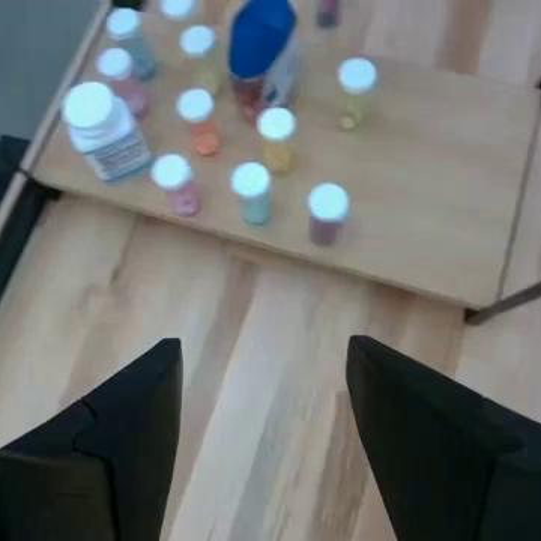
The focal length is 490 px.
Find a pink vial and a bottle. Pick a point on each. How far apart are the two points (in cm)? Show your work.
Pink vial: at (116, 62), depth: about 38.9 cm
Bottle: at (105, 136), depth: about 36.7 cm
Offset across the image: about 6.6 cm
Depth offset = 38.9 - 36.7 = 2.2 cm
Straight-line distance = sqrt(offset across the image^2 + depth offset^2) = sqrt(6.6^2 + 2.2^2) = 7.0 cm
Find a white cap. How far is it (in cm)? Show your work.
Pixel: (356, 69)
Edge pixels: (338, 75), (376, 75)
Span in the image = 376 - 338 = 38 px
Actual span: about 2.7 cm
Distance = focal length * actual span / span in the image = 490 * 2.7 / 38 = 34.8 cm
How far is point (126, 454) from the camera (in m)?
0.066
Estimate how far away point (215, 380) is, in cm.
41.1
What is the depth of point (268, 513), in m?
0.377
